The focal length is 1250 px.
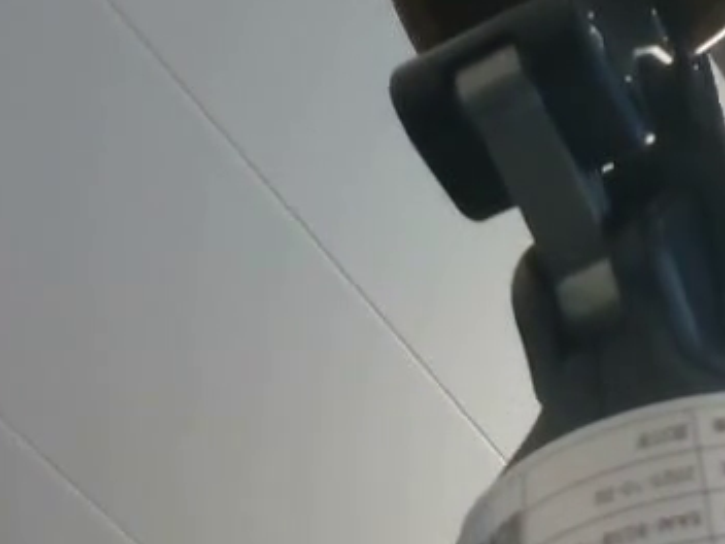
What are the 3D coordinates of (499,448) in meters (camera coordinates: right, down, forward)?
(0.183, 0.236, 1.680)

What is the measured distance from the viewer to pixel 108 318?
58.12 inches

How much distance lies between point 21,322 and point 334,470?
432mm

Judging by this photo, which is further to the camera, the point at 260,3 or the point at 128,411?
the point at 128,411

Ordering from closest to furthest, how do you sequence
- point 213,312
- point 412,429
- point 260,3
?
point 260,3
point 213,312
point 412,429

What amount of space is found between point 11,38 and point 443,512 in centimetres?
81.7

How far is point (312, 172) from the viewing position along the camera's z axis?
57.95 inches

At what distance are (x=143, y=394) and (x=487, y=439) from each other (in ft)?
1.497

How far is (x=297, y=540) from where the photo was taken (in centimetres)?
164.4

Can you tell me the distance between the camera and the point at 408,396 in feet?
5.300

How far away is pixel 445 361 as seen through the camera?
1.611 metres

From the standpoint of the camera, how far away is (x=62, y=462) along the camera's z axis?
1.525 metres

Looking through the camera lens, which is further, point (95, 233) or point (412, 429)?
point (412, 429)

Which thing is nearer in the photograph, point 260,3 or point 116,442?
point 260,3

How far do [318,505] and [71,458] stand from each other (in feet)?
1.032

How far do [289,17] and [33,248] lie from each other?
380 mm

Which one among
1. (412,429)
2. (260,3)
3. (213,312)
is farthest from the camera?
(412,429)

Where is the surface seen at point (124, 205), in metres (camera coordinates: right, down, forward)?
(-0.265, -0.076, 1.433)

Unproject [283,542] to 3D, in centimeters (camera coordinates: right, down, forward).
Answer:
(-9.9, 34.5, 163.9)

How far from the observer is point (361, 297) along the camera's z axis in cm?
155.0

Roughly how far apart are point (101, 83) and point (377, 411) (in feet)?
1.764

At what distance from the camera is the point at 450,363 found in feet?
5.297

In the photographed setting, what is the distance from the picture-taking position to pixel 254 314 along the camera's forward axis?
152.0cm
